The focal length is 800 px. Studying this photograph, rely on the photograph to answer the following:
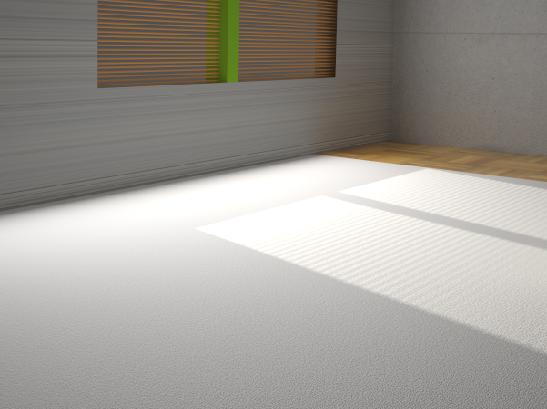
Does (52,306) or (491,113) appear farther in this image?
(491,113)

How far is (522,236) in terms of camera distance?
4209 millimetres

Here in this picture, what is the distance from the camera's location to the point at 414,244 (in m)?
3.99

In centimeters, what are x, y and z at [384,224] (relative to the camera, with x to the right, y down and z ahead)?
(60, 10, 442)

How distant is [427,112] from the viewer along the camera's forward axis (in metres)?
7.85

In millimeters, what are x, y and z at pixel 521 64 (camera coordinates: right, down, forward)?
(2246, -1270, 7234)

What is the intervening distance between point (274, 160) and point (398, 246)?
275cm

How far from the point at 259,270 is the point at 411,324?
0.82 m

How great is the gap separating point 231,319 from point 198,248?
0.97 metres

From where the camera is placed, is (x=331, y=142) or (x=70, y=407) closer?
(x=70, y=407)

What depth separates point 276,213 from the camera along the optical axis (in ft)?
15.2

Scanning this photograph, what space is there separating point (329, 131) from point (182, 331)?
4621 millimetres

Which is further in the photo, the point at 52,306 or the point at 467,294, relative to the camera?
the point at 467,294

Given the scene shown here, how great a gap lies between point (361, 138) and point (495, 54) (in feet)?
4.78

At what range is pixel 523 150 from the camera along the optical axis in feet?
24.1

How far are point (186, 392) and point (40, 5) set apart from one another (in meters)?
2.95

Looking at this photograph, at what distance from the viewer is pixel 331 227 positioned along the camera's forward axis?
14.1ft

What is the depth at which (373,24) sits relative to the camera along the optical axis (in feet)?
24.9

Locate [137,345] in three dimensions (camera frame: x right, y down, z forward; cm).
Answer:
(-43, 45, 262)

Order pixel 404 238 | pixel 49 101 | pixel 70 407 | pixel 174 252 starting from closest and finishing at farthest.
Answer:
pixel 70 407 < pixel 174 252 < pixel 404 238 < pixel 49 101

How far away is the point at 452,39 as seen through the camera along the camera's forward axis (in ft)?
24.9

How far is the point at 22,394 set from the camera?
226 cm

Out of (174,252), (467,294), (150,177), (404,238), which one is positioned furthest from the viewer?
(150,177)
